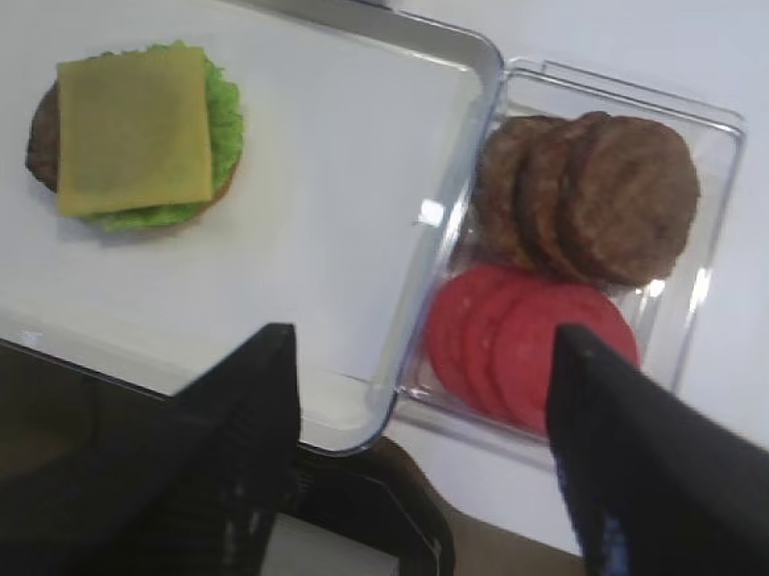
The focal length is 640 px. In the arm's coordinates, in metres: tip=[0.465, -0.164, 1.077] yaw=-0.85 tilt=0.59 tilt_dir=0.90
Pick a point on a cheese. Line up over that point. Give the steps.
Cheese: at (136, 141)
Going straight down, the gripper lands at: (469, 387)
Error right in the picture ≈ -0.181 m
Error up in the picture ≈ 0.130 m
Picture right, in the arm's axes = (cos(yaw), sin(yaw)) = (cos(-0.85), sin(-0.85)) = (0.660, -0.751)
Picture up, in the arm's axes = (-sin(yaw), cos(yaw)) = (0.751, 0.660)
Move = error right · picture right + error up · picture up = -0.181 · (0.660, -0.751) + 0.130 · (0.751, 0.660) = (-0.022, 0.222) m
Goal = tip + move = (0.465, -0.164) + (-0.022, 0.222) = (0.443, 0.058) m
Length of the move = √((-0.022)² + 0.222²) = 0.223 m
Lined up already (within 0.02 m)? 0.223 ≥ 0.02, so no
